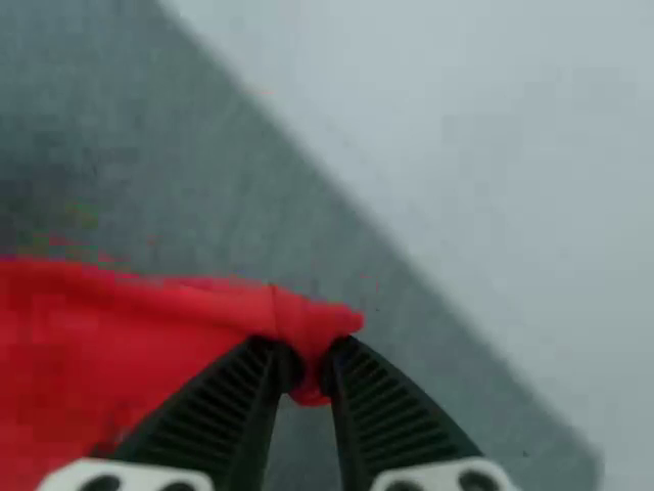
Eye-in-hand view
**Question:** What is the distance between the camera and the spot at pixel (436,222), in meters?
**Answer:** 0.483 m

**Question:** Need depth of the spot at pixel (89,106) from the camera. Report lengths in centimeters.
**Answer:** 36.1 cm

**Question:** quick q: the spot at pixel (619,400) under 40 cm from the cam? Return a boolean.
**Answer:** false

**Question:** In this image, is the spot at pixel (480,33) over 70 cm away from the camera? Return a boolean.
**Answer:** false

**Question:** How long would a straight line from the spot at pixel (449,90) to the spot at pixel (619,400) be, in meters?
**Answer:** 0.390 m

